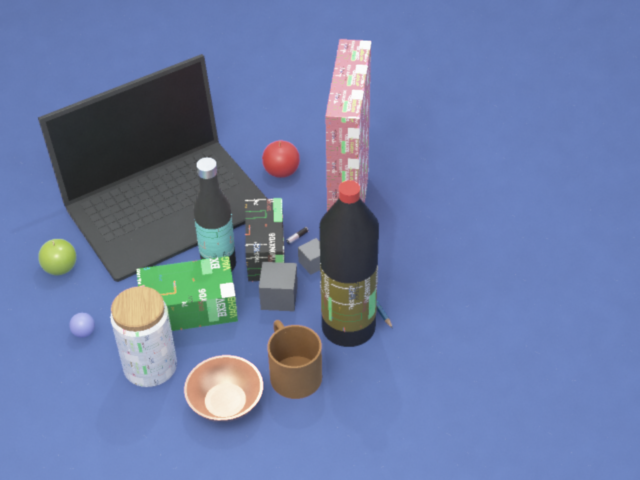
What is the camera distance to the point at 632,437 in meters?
1.614

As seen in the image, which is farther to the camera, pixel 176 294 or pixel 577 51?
pixel 577 51

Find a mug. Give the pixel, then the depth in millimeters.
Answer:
(294, 352), 1714 millimeters

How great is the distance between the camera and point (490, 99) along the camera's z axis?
2.151m

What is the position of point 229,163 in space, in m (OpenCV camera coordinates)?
(-0.168, -0.142, 2.018)

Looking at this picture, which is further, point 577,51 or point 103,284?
point 577,51

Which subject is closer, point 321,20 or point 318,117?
point 318,117

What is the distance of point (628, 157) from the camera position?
6.659 ft

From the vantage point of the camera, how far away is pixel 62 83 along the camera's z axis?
2206mm

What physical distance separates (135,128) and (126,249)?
0.735ft

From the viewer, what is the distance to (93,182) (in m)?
1.952

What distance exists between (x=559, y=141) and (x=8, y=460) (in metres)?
1.142

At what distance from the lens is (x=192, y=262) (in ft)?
5.832

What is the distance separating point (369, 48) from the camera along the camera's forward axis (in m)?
1.766

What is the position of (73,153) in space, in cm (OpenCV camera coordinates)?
(-42.9, -15.0, 189.5)

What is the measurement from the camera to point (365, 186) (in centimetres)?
194.4

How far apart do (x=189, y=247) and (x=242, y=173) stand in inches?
7.77

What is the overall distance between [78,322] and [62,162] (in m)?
0.317
